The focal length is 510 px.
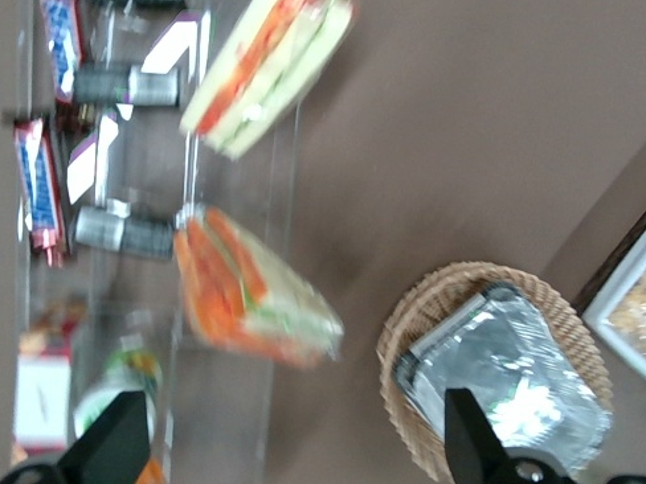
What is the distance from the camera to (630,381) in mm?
659

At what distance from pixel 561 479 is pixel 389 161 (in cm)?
47.1

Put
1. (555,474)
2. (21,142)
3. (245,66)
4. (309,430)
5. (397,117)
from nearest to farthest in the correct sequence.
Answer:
(555,474) < (245,66) < (21,142) < (397,117) < (309,430)

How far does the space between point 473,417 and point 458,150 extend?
47.3 cm

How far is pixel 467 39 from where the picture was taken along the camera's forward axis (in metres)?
0.529

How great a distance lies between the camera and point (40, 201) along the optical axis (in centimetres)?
46.1

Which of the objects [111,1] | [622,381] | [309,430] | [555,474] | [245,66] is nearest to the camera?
[555,474]

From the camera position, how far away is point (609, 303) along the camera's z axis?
1.920 ft

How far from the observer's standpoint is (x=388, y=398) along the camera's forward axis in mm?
551

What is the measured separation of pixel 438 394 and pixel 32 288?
0.431 m

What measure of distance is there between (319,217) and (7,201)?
0.309 metres

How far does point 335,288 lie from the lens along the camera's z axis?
1.873 ft

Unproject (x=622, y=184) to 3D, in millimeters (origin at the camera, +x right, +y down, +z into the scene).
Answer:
(357, -69, 594)

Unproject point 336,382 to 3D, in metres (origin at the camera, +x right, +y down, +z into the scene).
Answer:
(0.016, 0.163, 0.597)

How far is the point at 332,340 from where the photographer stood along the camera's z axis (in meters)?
0.411

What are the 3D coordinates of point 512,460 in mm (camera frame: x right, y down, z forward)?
(37, 43, 101)

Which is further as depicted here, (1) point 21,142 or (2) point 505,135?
(2) point 505,135

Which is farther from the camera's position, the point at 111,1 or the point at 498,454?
the point at 111,1

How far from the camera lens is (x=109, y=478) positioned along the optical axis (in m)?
0.118

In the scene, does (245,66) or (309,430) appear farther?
(309,430)

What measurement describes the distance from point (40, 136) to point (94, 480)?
0.421 m

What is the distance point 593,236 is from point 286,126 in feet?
1.276

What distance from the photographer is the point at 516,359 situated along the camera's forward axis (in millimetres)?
557
